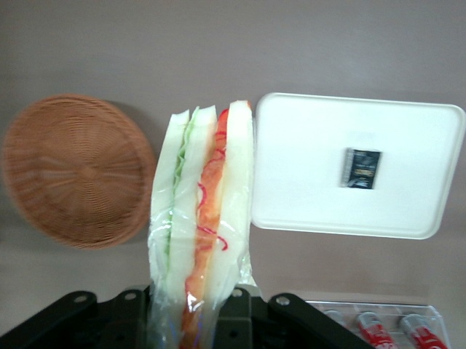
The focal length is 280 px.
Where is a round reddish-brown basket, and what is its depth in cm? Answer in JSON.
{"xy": [73, 171], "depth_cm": 55.8}
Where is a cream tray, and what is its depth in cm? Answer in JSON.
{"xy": [306, 167], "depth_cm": 54.5}
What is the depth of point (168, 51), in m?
0.508
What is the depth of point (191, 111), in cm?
53.5
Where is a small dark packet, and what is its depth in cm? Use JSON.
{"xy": [362, 167], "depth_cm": 53.6}
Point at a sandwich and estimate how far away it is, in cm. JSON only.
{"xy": [204, 211], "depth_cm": 13.2}
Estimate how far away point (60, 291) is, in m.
0.643
